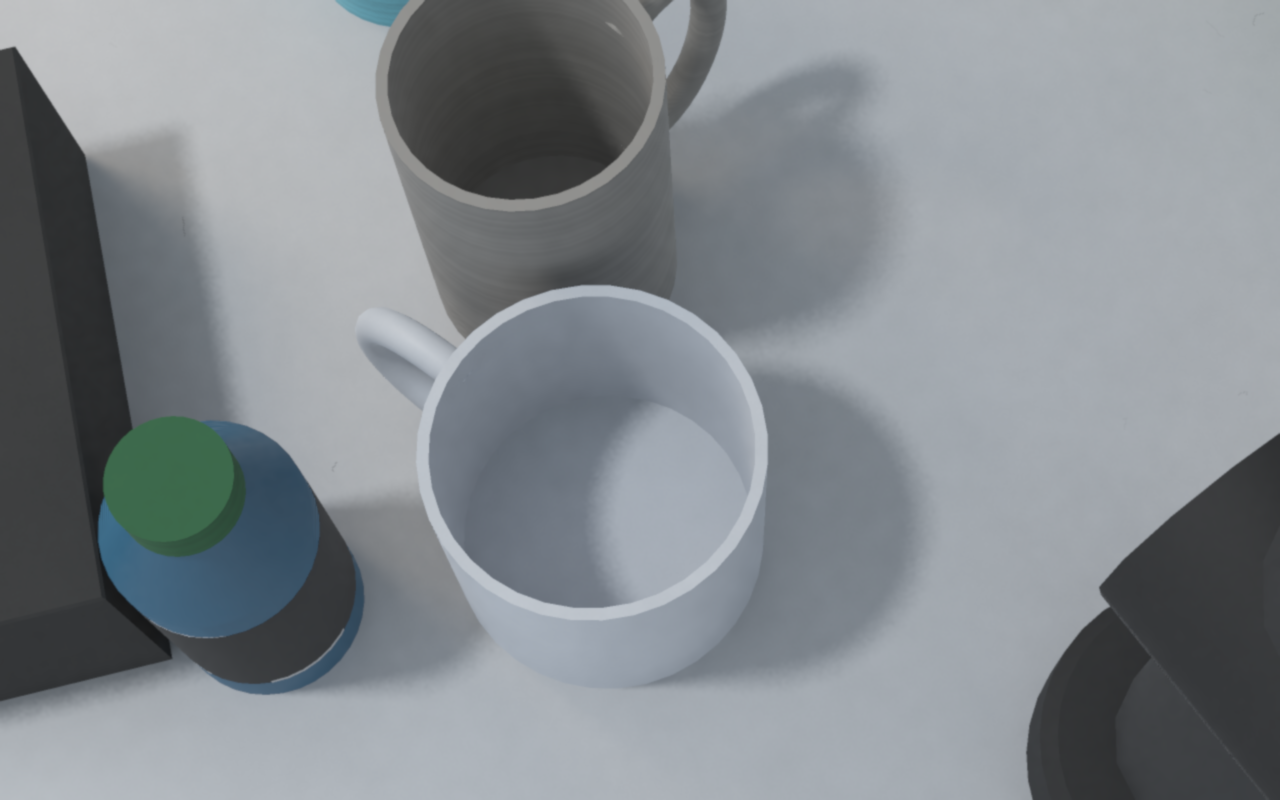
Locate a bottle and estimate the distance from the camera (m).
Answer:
[229,553], 0.508 m

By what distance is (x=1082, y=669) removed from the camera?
0.56 metres

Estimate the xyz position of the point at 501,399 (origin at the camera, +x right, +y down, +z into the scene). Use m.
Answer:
(-0.037, 0.000, 0.588)

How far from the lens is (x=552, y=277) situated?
55.6cm

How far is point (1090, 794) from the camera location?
0.55 meters

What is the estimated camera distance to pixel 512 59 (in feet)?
1.92

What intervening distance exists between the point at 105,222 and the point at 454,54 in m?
0.14

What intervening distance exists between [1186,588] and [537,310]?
194mm

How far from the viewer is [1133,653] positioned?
0.56 m

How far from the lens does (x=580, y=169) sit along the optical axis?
0.64m

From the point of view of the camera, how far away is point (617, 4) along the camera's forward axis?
1.768 feet

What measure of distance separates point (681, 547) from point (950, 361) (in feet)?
0.31

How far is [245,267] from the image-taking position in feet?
2.10

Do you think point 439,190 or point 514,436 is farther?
point 514,436

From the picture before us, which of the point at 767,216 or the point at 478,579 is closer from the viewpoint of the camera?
the point at 478,579

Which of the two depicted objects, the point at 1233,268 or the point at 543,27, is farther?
the point at 1233,268

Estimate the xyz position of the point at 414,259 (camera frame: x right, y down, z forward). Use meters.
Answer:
(-0.066, -0.041, 0.638)

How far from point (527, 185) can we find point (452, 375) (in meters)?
0.12
